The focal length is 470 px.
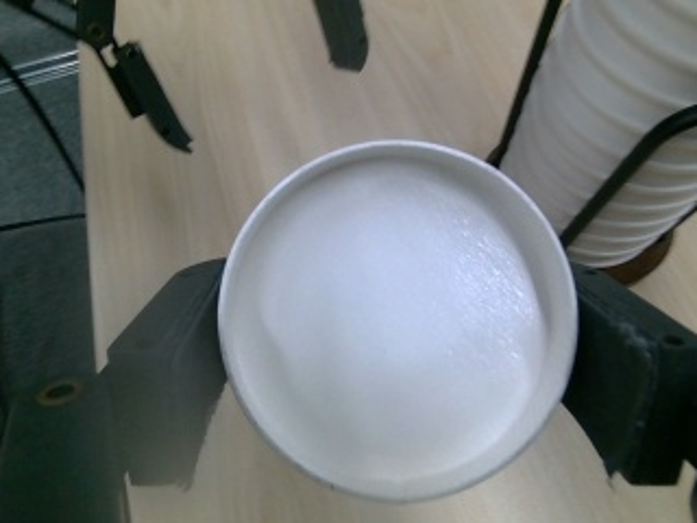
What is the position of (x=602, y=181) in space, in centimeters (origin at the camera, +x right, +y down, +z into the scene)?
(10.0, -3.1, 18.8)

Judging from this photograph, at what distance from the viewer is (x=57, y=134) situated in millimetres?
1191

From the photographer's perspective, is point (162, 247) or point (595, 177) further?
point (162, 247)

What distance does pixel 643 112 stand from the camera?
158 mm

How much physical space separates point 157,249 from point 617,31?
237 millimetres

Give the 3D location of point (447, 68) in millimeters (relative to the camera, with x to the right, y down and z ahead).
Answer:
(67, -131, 323)

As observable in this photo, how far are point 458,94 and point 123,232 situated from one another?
228 millimetres

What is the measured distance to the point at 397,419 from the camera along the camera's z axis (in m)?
0.084

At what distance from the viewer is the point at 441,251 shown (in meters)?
0.086

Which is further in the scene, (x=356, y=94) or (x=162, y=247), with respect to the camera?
(x=356, y=94)

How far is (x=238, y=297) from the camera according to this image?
83 millimetres

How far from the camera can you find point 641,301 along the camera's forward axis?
8.2cm

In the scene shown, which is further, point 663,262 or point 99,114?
point 99,114

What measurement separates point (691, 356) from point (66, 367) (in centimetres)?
36.2

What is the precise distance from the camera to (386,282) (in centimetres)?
8.6

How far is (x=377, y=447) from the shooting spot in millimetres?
84

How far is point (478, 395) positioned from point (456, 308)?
0.016 metres

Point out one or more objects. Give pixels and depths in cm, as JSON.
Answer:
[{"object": "cup", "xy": [397, 317], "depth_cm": 8.6}]
